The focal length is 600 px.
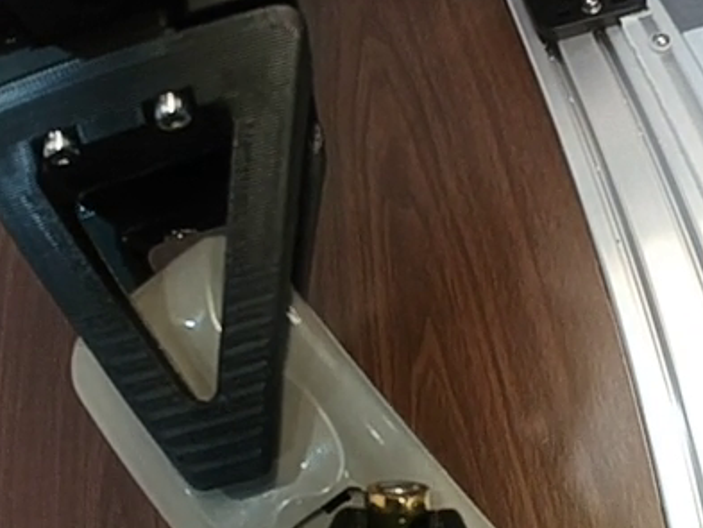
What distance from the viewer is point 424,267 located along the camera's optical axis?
29.1 cm

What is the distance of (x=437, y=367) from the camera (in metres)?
0.27

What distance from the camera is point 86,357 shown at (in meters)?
0.11

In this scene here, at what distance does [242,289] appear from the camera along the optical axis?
0.10 m

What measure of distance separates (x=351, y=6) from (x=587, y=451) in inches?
12.61

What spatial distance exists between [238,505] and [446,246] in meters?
0.21

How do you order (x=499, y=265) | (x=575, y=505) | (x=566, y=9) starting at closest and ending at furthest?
(x=575, y=505), (x=499, y=265), (x=566, y=9)

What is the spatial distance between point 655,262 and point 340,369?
0.20 metres

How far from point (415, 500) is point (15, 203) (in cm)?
8.2

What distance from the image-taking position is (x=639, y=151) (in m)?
0.27

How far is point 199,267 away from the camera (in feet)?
0.36

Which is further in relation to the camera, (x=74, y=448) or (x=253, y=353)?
(x=74, y=448)

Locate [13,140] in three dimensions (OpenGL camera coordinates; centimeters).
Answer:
(-5.9, 2.0, -9.2)

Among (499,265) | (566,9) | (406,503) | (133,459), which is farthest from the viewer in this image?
(566,9)

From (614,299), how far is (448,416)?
90mm

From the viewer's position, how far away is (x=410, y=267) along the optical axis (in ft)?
0.96

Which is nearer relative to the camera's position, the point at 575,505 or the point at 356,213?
the point at 575,505

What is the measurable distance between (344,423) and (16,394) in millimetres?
352

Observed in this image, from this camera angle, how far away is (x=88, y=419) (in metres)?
0.33

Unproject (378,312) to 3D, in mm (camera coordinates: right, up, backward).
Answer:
(13, -23, -291)

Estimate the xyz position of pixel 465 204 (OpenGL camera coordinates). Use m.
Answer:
(0.057, 0.029, -0.296)

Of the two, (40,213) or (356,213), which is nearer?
(40,213)

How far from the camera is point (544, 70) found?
311mm
